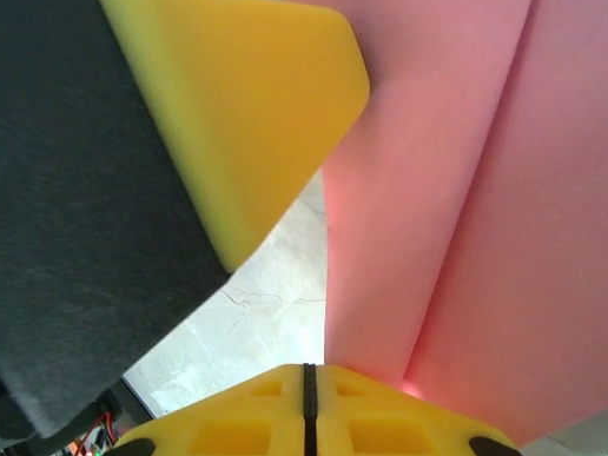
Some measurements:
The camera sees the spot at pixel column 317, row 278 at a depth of 11cm.
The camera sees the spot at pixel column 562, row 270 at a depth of 6cm.
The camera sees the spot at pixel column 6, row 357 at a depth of 5cm.
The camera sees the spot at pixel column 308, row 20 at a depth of 6cm.
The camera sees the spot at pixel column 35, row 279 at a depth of 5cm.
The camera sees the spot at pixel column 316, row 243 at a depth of 11cm.
